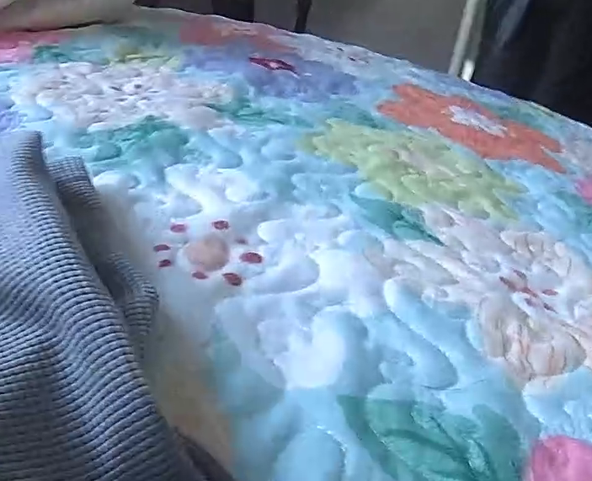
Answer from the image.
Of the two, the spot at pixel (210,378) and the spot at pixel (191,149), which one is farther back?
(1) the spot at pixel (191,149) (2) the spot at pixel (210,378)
1
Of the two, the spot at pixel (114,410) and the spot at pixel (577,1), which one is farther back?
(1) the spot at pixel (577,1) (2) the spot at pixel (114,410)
1
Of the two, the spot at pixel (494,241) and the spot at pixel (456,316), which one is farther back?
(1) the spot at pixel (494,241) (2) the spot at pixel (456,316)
1
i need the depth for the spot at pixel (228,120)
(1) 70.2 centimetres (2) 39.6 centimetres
2
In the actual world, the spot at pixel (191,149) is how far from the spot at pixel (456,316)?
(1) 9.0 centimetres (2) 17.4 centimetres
2
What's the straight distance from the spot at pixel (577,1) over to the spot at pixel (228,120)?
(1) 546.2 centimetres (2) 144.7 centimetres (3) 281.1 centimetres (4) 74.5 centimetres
4
